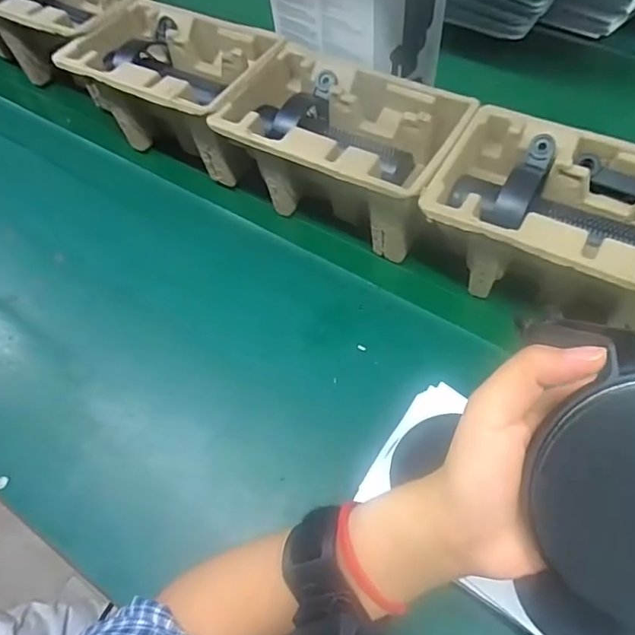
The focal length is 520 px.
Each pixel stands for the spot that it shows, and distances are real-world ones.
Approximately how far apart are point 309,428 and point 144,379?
0.157m

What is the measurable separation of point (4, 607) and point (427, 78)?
111.0 cm

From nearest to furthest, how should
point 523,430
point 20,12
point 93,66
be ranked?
point 523,430 → point 93,66 → point 20,12

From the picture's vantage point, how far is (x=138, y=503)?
42.0 centimetres

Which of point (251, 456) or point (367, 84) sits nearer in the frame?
point (251, 456)

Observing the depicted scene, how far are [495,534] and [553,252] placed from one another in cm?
25.0

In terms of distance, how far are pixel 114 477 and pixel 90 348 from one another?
0.125m

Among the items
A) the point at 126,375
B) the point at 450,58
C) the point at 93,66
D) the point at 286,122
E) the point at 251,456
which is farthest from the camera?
the point at 450,58

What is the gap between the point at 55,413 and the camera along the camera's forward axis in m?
0.470

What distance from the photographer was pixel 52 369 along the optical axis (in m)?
0.495

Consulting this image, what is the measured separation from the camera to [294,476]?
16.47 inches

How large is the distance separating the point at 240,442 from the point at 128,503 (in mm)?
102

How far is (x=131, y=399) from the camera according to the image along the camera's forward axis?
18.31 inches

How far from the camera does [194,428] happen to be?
44.5cm

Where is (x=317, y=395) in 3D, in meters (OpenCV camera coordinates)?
(0.000, 0.069, 0.452)

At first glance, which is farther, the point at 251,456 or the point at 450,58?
the point at 450,58

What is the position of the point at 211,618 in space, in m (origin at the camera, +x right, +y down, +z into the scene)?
(-0.059, 0.169, 0.283)

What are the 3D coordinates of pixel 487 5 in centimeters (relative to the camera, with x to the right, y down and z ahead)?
(22.4, -40.8, 69.8)

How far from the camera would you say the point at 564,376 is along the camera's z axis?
19.4 cm

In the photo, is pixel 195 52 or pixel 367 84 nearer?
pixel 367 84

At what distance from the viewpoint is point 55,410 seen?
0.472m

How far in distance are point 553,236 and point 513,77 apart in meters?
0.500

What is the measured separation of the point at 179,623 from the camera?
11.22 inches
